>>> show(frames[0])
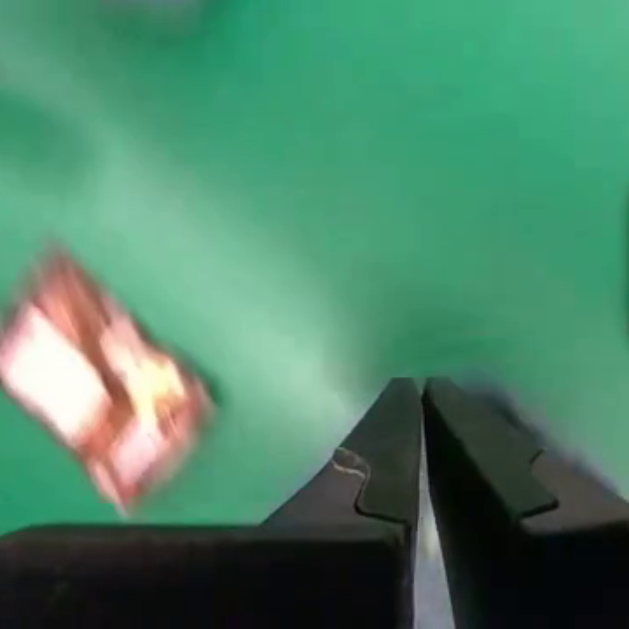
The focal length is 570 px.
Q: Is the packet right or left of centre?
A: left
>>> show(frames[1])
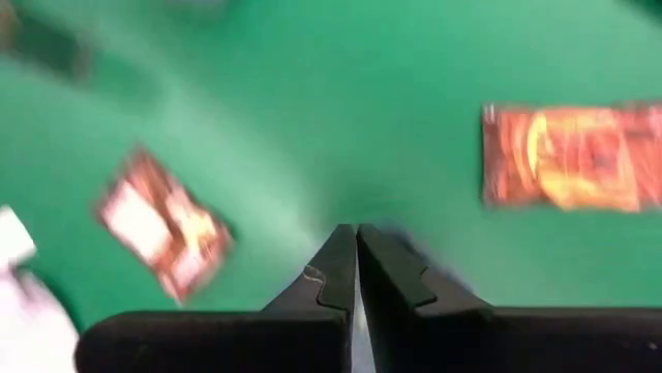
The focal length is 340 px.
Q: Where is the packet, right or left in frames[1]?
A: left
